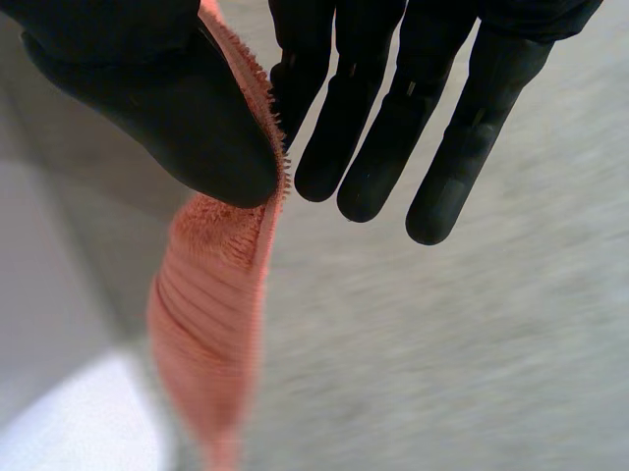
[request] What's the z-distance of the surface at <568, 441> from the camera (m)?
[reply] about 0.610 metres
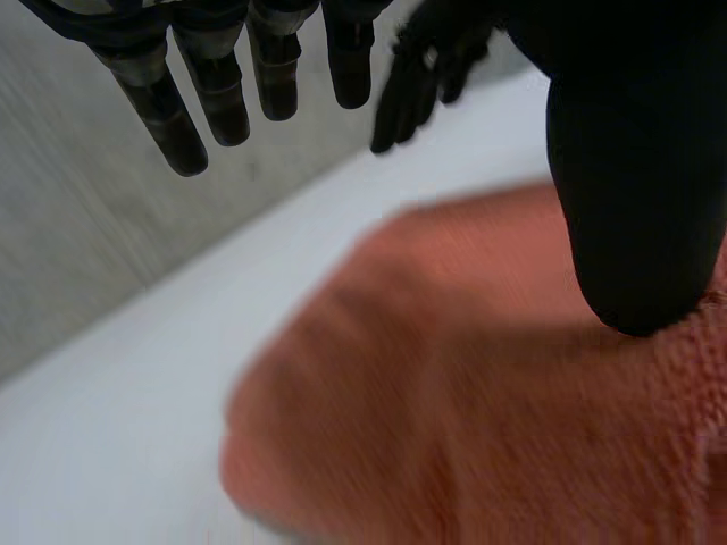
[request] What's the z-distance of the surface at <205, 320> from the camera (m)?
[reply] about 0.407 metres
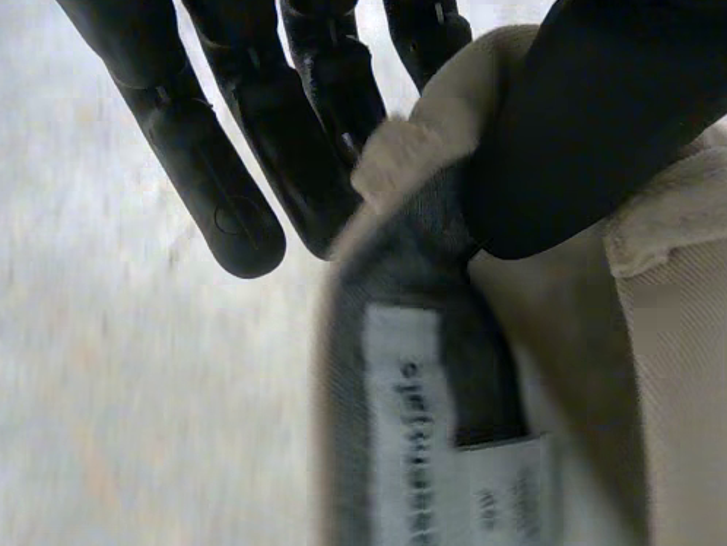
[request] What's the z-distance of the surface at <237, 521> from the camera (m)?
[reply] about 0.557 metres
